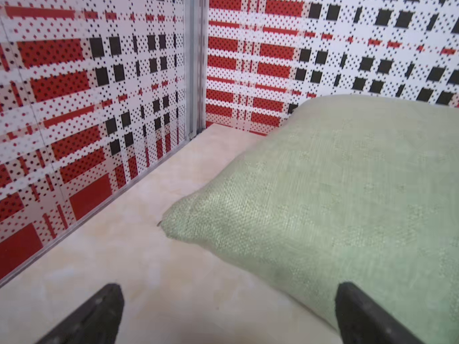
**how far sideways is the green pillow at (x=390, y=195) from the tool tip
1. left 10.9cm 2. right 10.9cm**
2

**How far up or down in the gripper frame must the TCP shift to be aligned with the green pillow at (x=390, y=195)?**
up 0.4cm

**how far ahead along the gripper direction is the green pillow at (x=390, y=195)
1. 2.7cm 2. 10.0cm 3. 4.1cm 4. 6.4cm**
4

